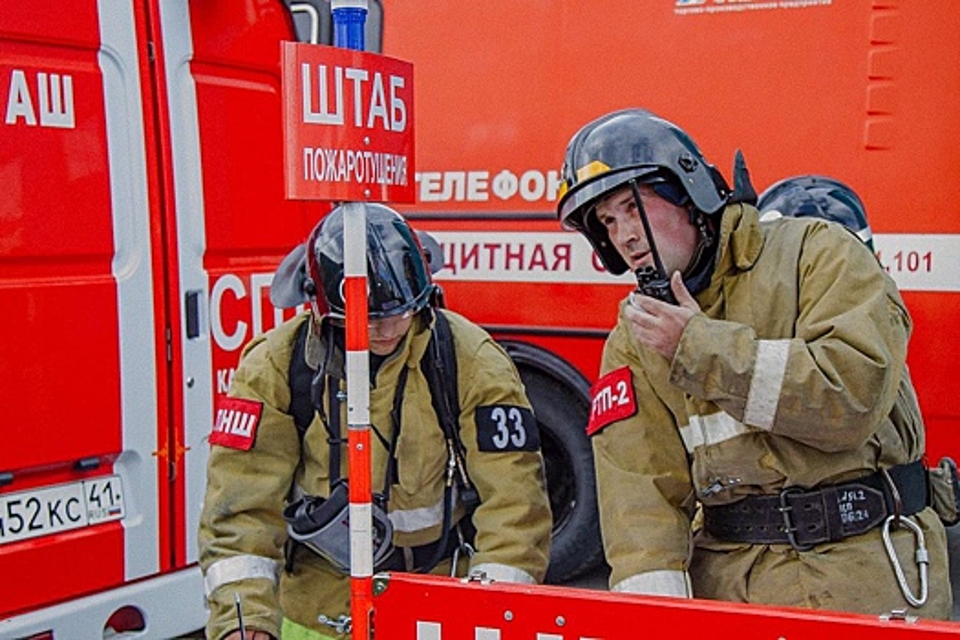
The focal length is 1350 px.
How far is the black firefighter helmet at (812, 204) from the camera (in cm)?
444.9
